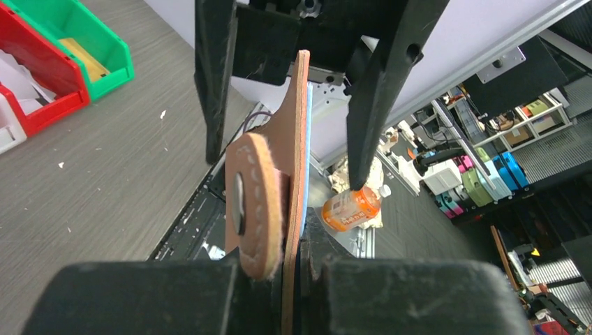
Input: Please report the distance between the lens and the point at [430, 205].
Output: 433.2 centimeters
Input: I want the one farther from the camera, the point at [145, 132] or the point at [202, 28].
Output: The point at [145, 132]
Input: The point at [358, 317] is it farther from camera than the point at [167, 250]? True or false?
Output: False
